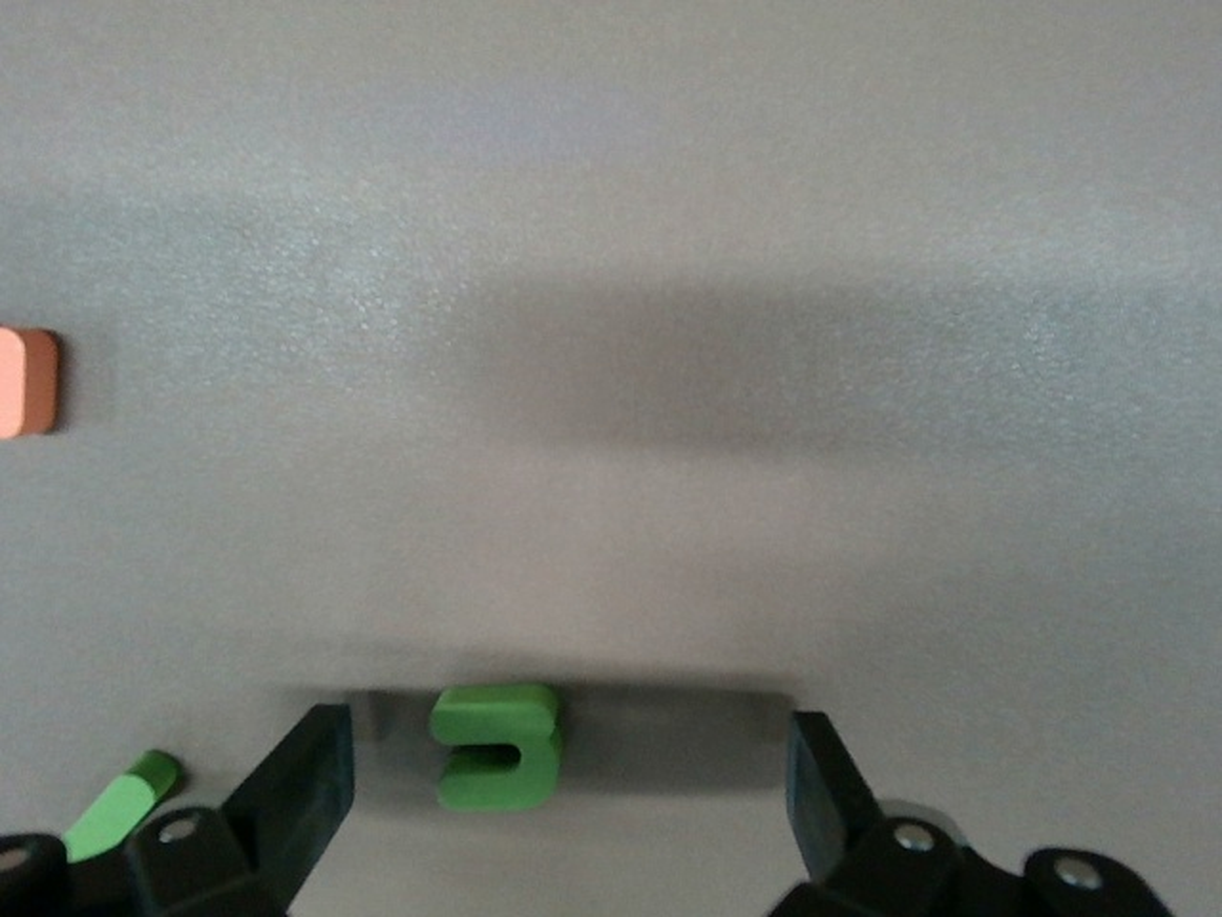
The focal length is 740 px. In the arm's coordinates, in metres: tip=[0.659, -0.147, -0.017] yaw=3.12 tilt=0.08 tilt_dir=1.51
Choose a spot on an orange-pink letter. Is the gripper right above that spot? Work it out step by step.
Orange-pink letter: pixel (29, 381)
Where the gripper would land: (570, 746)
Error right in the picture ≈ -0.094 m
Error up in the picture ≈ 0.084 m
Picture right, in the arm's axes = (cos(yaw), sin(yaw)) = (cos(3.12), sin(3.12)) = (-1.000, 0.022)
Picture up, in the arm's axes = (-sin(yaw), cos(yaw)) = (-0.022, -1.000)
Move = error right × picture right + error up × picture up = -0.094 × (-1.000, 0.022) + 0.084 × (-0.022, -1.000) = (0.092, -0.086) m
Goal = tip + move = (0.659, -0.147) + (0.092, -0.086) = (0.751, -0.233) m
Length of the move = √(0.092² + (-0.086)²) = 0.126 m
Lined up (within 0.02 m)? 0.126 ≥ 0.02, so no
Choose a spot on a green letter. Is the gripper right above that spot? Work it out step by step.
Green letter: pixel (495, 742)
Where the gripper would land: (570, 746)
Error right in the picture ≈ -0.013 m
Error up in the picture ≈ 0.013 m
Picture right, in the arm's axes = (cos(yaw), sin(yaw)) = (cos(3.12), sin(3.12)) = (-1.000, 0.022)
Picture up, in the arm's axes = (-sin(yaw), cos(yaw)) = (-0.022, -1.000)
Move = error right × picture right + error up × picture up = -0.013 × (-1.000, 0.022) + 0.013 × (-0.022, -1.000) = (0.013, -0.013) m
Goal = tip + move = (0.659, -0.147) + (0.013, -0.013) = (0.672, -0.160) m
Length of the move = √(0.013² + (-0.013)²) = 0.018 m
Lined up (within 0.02 m)? 0.018 < 0.02, so yes
